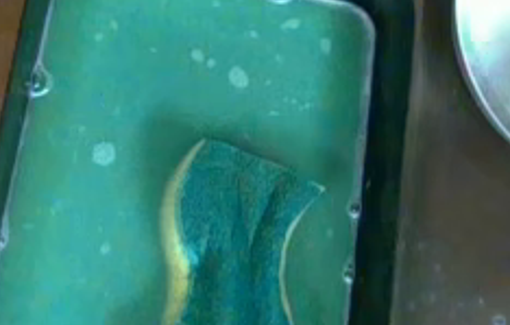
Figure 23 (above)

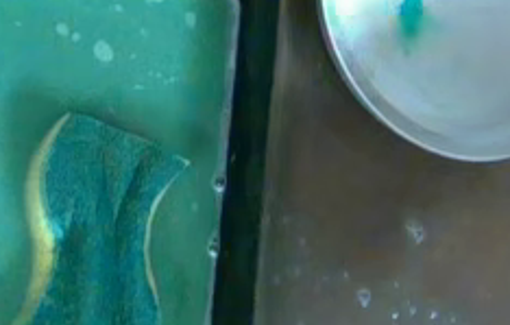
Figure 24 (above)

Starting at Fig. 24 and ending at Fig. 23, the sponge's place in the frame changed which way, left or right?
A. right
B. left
A. right
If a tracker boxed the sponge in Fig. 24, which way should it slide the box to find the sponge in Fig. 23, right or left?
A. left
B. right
B. right
